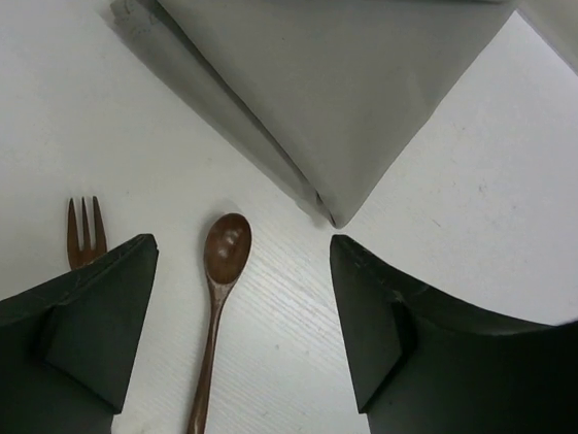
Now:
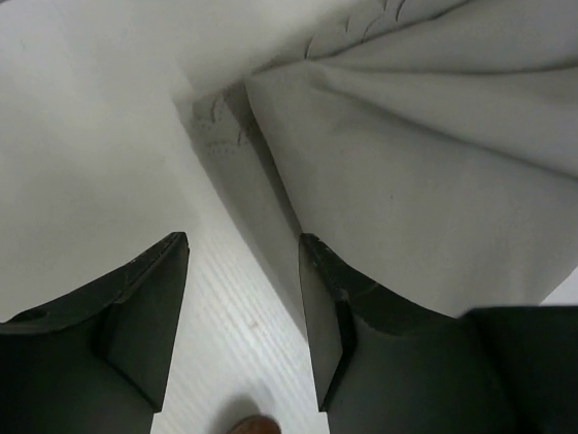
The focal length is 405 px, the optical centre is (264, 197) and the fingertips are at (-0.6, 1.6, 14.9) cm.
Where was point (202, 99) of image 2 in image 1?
[115, 1]
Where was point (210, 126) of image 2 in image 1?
[127, 17]
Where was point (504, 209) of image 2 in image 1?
[389, 37]
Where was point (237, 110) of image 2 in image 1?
[143, 0]
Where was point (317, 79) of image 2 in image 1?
out of view
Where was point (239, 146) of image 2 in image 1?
[152, 25]
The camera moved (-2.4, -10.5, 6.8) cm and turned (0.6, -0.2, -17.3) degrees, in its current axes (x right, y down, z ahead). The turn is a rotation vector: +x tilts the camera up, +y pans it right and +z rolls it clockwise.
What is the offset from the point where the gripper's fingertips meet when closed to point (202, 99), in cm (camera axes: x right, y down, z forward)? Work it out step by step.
Same point in image 1: (115, 1)
Lens distortion: small
Without the rotation = (115, 1) rotated by (-0.6, 0.2, 17.3) degrees = (181, -29)
Disparity in y = -29 - 99 = -128 px
Pixels from centre = -29 - 197 = -226 px
Depth = (focal length × move down - pixels from centre × move ahead) / disparity = (405 × (-10.5) - (-226) × 6.8) / (-128) = (-4252.5 - (-1536.8)) / (-128) = -2715.7 / (-128) = 21.2 cm
Right of the camera = (x - centre x) × depth / focal length = (202 - 264) × 21.2 / 405 = -3.2 cm
Down from the camera = (y - centre y) × depth / focal length = (99 - 197) × 21.2 / 405 = -5.1 cm
Offset = (right, down, depth) - fingertips = (-3.2, -5.1, 21.2) - (-0.6, 1.6, 14.9) = (-2.6, -6.7, 6.3) cm
If I closed now, would that point be between the fingertips? no
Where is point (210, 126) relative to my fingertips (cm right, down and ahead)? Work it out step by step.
Same point in image 1: (127, 17)
Lens distortion: small
Without the rotation = (127, 17) rotated by (-0.6, 0.2, 17.3) degrees = (188, -10)
Disparity in y = -10 - 126 = -136 px
Pixels from centre = -10 - 197 = -207 px
Depth = (focal length × move down - pixels from centre × move ahead) / disparity = (405 × (-10.5) - (-207) × 6.8) / (-136) = (-4252.5 - (-1407.6)) / (-136) = -2844.9 / (-136) = 20.9 cm
Right of the camera = (x - centre x) × depth / focal length = (210 - 264) × 20.9 / 405 = -2.8 cm
Down from the camera = (y - centre y) × depth / focal length = (126 - 197) × 20.9 / 405 = -3.7 cm
Offset = (right, down, depth) - fingertips = (-2.8, -3.7, 20.9) - (-0.6, 1.6, 14.9) = (-2.2, -5.3, 6.0) cm
If I closed now, would that point be between the fingertips? no
